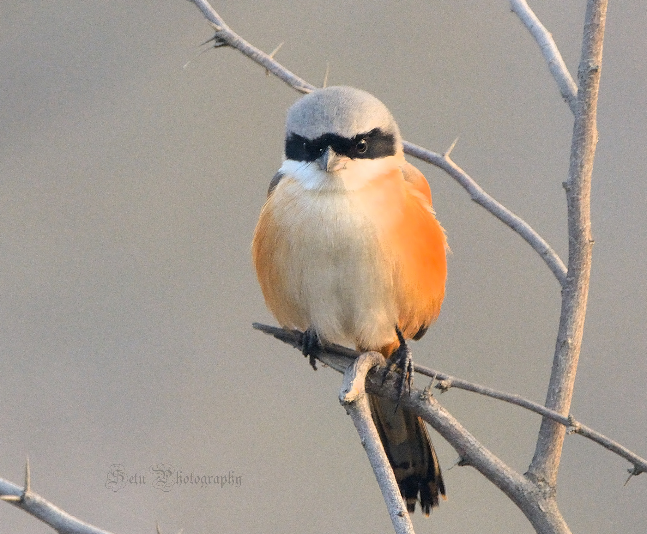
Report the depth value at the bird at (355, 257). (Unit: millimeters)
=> 409
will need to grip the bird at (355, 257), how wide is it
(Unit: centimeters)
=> 7.7
